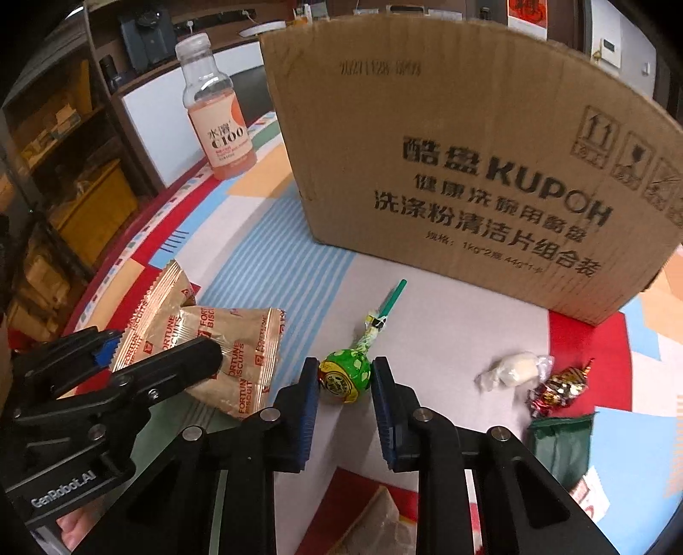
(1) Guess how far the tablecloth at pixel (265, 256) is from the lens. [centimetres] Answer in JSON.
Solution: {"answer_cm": 19.6}
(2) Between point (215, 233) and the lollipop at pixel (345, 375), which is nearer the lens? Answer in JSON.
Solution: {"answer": "lollipop at pixel (345, 375)"}
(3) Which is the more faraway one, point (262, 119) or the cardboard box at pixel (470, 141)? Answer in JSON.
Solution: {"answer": "point (262, 119)"}
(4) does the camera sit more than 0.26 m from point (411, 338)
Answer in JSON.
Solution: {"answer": false}
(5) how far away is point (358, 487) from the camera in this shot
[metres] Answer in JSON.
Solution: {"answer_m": 0.105}
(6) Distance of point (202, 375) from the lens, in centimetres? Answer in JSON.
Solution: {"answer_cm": 10.2}
